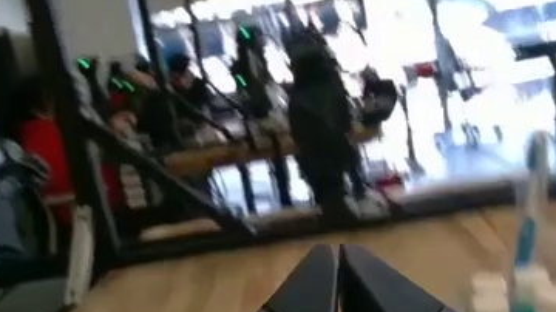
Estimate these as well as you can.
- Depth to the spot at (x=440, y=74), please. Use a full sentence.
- The image puts the spot at (x=440, y=74) at a depth of 433 centimetres.
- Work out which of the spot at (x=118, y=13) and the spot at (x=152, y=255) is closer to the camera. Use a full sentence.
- Of the spot at (x=118, y=13) and the spot at (x=152, y=255), the camera is closer to the spot at (x=152, y=255).
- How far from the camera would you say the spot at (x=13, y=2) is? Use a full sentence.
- From the viewpoint of this photo, the spot at (x=13, y=2) is 364 centimetres away.
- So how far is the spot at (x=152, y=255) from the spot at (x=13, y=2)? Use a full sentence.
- distance from the spot at (x=152, y=255) to the spot at (x=13, y=2) is roughly 352 centimetres
